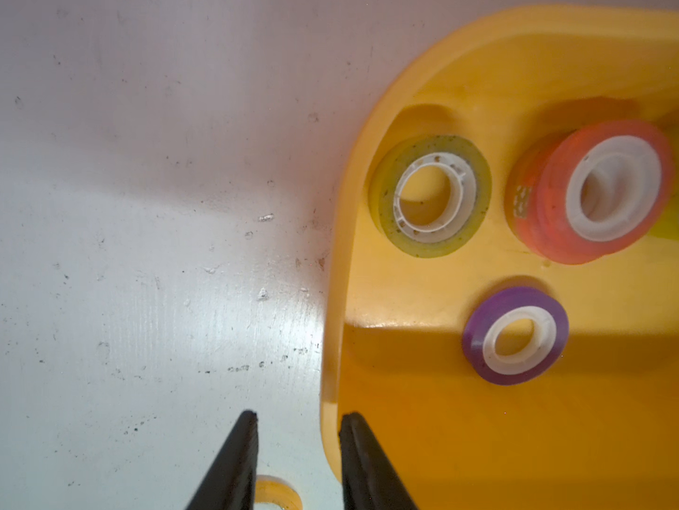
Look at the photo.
Which vertical direction in the image should the gripper move in to line up with the yellow-green roll @ 426,234?
=> up
If you had to move the slim purple roll @ 520,297 by hand to line it up with the gripper, which sideways direction in the image would you move it?
=> left
Seen in this image, does the gripper lie right or left of the yellow-green roll @ 426,234?
=> left
